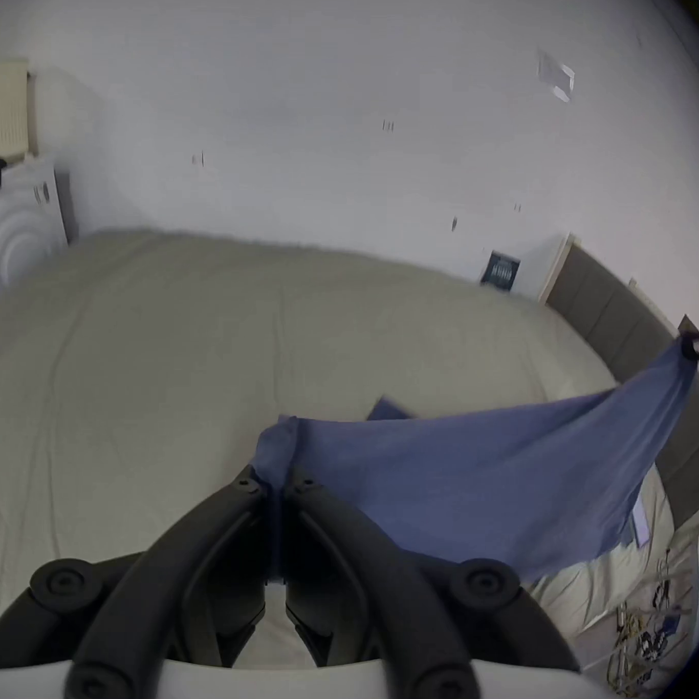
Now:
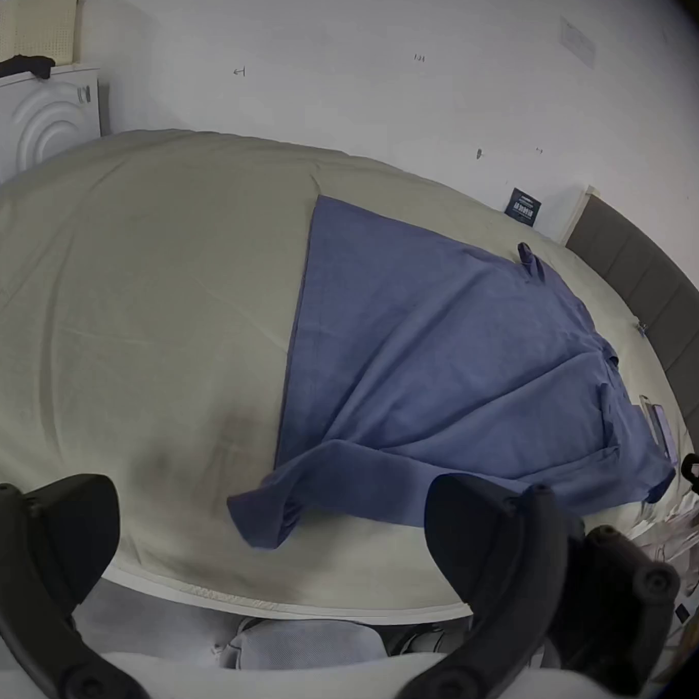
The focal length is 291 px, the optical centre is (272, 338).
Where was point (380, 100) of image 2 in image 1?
[349, 181]
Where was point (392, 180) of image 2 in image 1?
[364, 293]
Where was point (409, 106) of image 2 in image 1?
[380, 184]
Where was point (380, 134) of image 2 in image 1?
[351, 219]
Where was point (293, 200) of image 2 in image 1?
[256, 386]
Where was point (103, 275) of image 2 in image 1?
[94, 525]
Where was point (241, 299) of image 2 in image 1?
hidden
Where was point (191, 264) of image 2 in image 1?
[166, 515]
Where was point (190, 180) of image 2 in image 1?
[151, 357]
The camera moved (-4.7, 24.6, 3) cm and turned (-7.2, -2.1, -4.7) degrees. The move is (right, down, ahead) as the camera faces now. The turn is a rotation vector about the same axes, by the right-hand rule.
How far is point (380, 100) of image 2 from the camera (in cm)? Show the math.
Same point in image 1: (349, 181)
Lens distortion: too large to triangulate
Estimated depth ≈ 77.9 cm
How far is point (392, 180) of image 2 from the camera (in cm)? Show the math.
Same point in image 1: (364, 293)
Lens distortion: too large to triangulate
Estimated depth ≈ 68.1 cm
